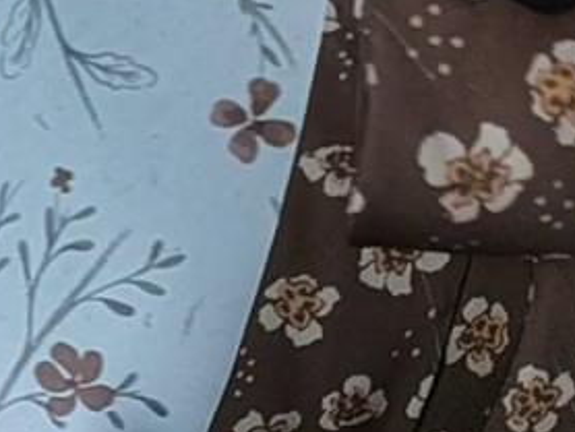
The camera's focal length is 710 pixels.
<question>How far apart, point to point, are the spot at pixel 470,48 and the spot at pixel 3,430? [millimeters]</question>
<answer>91 mm</answer>
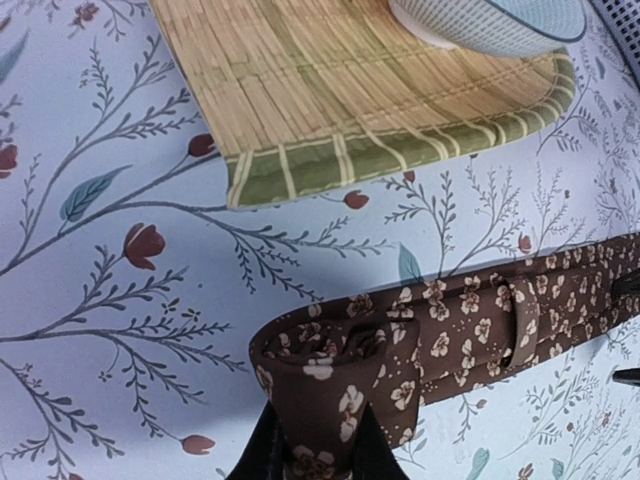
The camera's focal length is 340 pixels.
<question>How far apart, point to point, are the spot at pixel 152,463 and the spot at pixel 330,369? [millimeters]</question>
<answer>92 mm</answer>
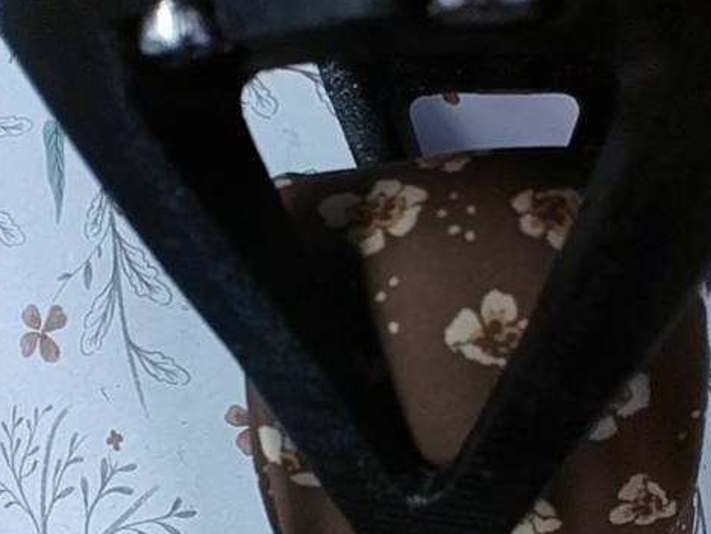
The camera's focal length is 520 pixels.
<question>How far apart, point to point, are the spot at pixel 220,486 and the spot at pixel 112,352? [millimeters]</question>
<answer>37 mm</answer>
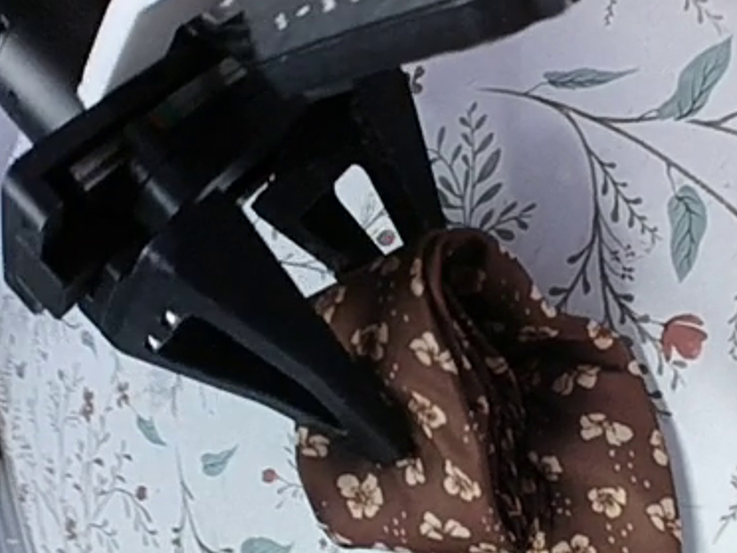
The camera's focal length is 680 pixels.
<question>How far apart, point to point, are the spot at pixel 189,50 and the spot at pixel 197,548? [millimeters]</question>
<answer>213 mm</answer>
